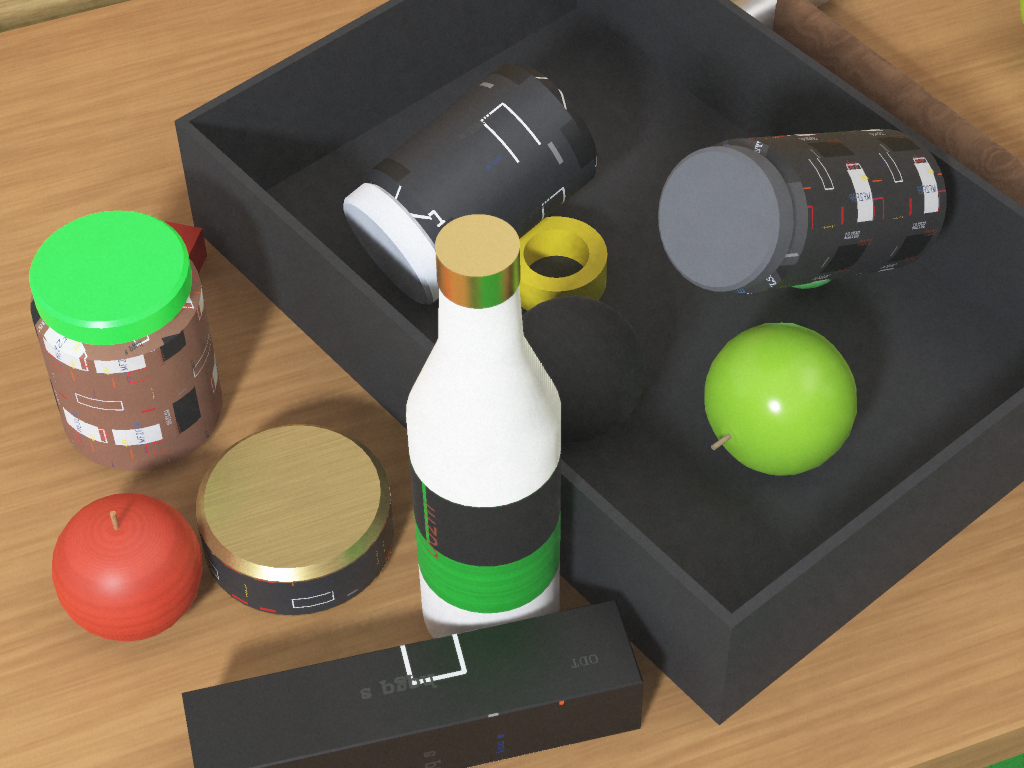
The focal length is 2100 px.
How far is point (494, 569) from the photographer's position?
0.844 metres

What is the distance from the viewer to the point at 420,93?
111.4cm

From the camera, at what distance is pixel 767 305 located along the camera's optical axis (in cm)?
102.3

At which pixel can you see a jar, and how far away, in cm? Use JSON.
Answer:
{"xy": [800, 209], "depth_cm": 86.6}

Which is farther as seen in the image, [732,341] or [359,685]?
[732,341]

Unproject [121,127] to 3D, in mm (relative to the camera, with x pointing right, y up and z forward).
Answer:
(-207, 136, 1111)

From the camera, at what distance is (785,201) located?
859 mm

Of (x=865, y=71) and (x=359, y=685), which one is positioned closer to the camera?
(x=359, y=685)

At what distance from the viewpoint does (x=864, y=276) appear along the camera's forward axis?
1034 millimetres

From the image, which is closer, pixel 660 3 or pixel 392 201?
pixel 392 201

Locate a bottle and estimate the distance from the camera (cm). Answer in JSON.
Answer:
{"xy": [484, 444], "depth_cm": 78.7}

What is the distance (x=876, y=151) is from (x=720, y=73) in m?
0.178

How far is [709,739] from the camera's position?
2.874 ft

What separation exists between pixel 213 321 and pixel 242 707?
0.244 metres

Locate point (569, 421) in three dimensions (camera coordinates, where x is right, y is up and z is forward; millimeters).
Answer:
(26, -17, 933)

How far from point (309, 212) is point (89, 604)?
0.897 ft

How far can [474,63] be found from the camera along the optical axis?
1.130 m

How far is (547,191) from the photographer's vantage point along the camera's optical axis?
99.4 cm

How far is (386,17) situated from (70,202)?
188 millimetres
